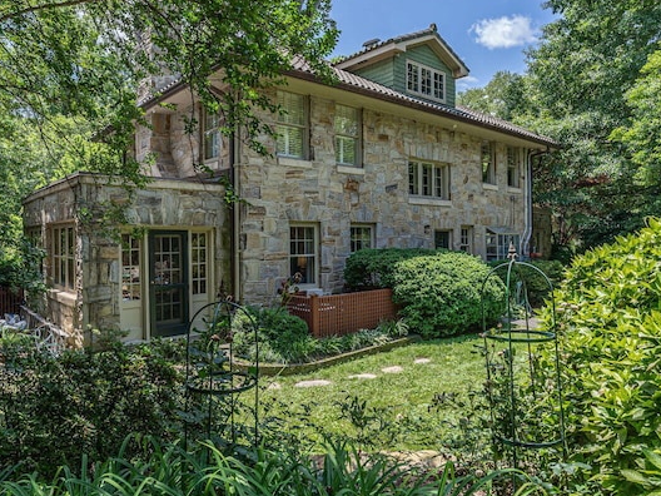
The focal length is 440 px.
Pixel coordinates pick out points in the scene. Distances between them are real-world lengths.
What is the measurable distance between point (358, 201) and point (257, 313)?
13.8 feet

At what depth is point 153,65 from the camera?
167 inches

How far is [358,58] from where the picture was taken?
41.0 feet

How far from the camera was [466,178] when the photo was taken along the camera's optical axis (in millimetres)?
13563

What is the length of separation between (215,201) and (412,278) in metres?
4.36

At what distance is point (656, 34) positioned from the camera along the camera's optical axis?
1779cm

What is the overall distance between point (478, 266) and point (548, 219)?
33.1ft

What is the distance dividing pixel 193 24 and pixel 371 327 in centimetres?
679

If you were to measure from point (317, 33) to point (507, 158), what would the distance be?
12940mm

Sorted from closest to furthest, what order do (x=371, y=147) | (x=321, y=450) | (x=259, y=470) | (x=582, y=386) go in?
(x=259, y=470)
(x=582, y=386)
(x=321, y=450)
(x=371, y=147)

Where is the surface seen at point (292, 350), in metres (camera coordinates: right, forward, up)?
(-0.65, 7.30, -1.69)

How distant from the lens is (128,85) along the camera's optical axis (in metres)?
4.58

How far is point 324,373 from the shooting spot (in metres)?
6.84

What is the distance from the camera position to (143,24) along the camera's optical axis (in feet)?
13.1

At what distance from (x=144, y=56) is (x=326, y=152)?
6039mm

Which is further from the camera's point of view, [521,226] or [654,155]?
[521,226]

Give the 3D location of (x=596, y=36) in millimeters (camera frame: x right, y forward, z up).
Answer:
(11007, 18876, 8775)

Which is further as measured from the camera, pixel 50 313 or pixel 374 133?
pixel 374 133

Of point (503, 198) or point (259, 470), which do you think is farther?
point (503, 198)

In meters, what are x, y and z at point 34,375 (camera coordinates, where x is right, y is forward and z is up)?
(-2.02, 2.88, -0.86)

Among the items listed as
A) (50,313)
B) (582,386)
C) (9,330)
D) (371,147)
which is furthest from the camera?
(371,147)

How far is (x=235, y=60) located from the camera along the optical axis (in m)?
3.56

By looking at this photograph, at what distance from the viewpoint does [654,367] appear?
1.97 m
